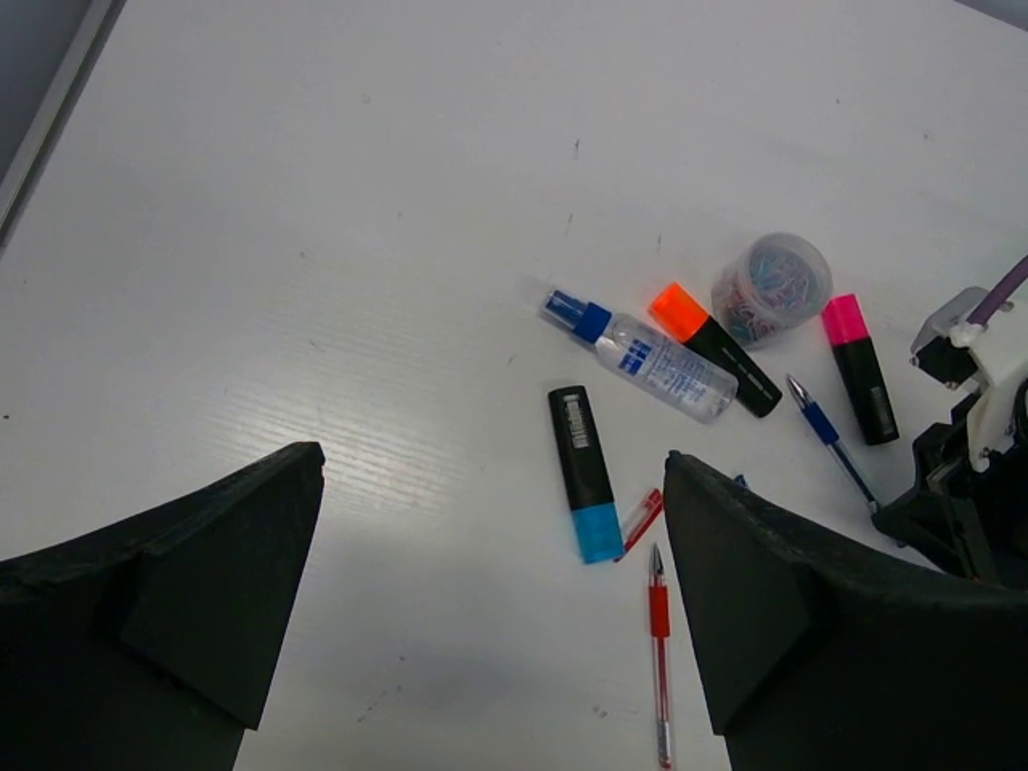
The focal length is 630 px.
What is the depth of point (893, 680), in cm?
5.9
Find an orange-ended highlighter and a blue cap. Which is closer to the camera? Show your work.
Orange-ended highlighter: pixel (680, 314), depth ~ 40.4 cm
Blue cap: pixel (598, 529), depth ~ 36.5 cm
Comparison: 36.5 < 40.4
Closer to the camera: blue cap
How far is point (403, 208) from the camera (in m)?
0.395
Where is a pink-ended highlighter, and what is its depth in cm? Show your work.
Pixel: (844, 320)
Edge pixels: (836, 297), (884, 442)
Size in pixels = sqrt((884 - 836)**2 + (442 - 297)**2) = 153 px
Actual size ~ 10.3 cm
Depth = focal length * actual size / size in pixels = 630 * 10.3 / 153 = 42.4 cm
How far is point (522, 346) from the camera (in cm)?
39.3
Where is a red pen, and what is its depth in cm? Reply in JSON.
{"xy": [659, 590], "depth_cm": 37.7}
